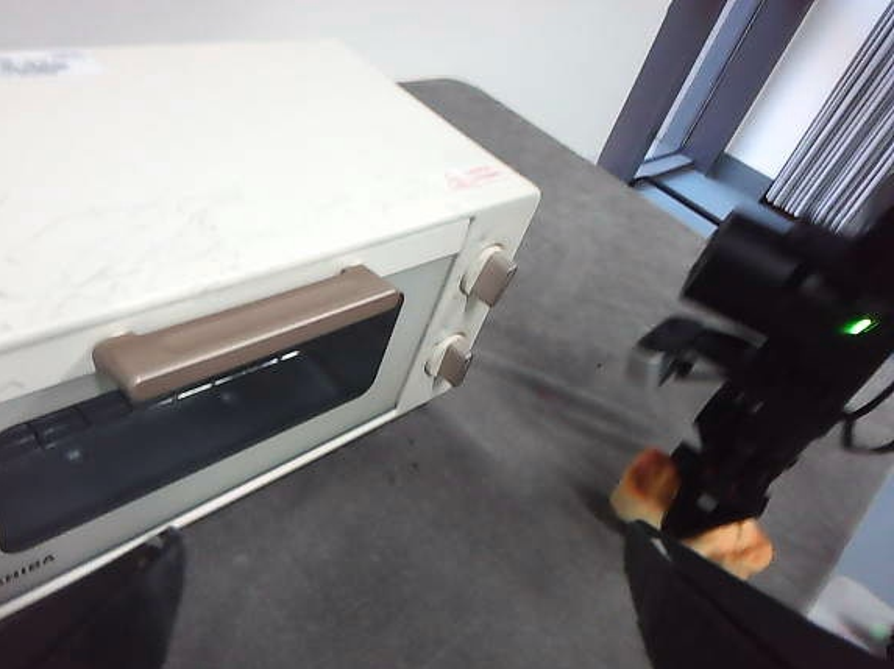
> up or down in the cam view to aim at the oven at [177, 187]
Pointing the TCP at the oven means moving it in the image up.
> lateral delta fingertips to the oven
Measured left/right from the fingertips, the oven sits 10.5 centimeters to the left.
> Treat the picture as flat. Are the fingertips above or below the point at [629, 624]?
The fingertips appear above the point at [629, 624] in the picture.
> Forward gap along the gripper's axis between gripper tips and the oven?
Depth-wise, along the approach, the oven lies in front of the fingers by 22.6 centimeters.
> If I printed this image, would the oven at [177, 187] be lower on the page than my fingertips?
No.
